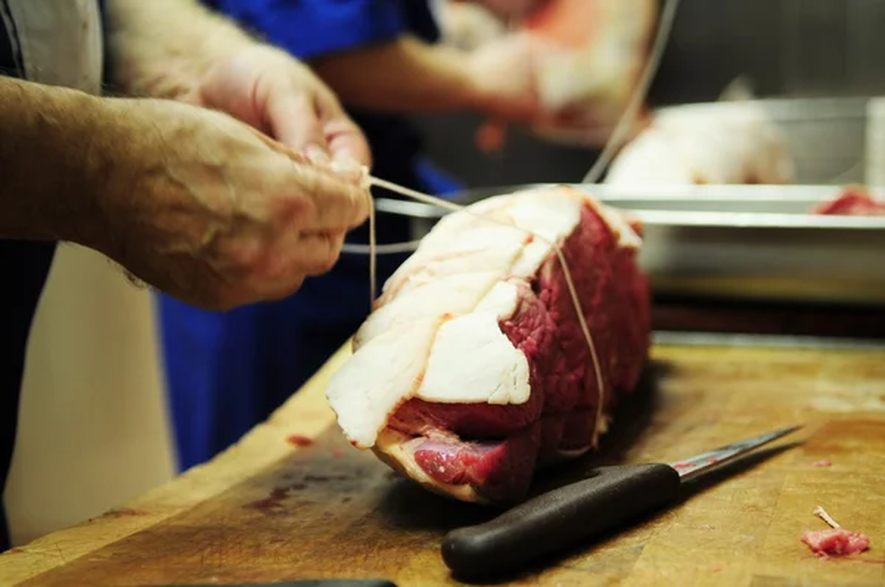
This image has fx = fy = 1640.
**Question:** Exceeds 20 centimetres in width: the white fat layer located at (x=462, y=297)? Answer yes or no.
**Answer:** No

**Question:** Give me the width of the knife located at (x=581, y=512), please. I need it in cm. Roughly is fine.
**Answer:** 3 centimetres

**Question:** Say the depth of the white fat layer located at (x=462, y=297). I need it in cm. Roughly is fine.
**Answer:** 99 centimetres

